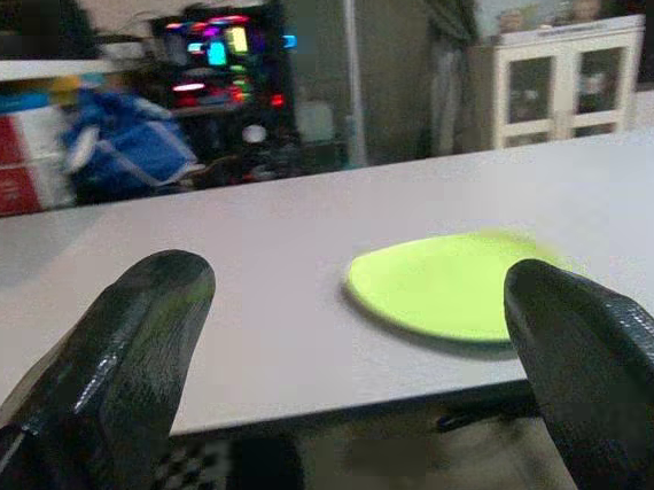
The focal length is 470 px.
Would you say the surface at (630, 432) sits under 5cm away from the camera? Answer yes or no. No.
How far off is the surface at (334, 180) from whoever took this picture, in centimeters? About 87.7cm.
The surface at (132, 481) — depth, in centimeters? About 6.8cm.
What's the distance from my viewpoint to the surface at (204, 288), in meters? About 0.098m.
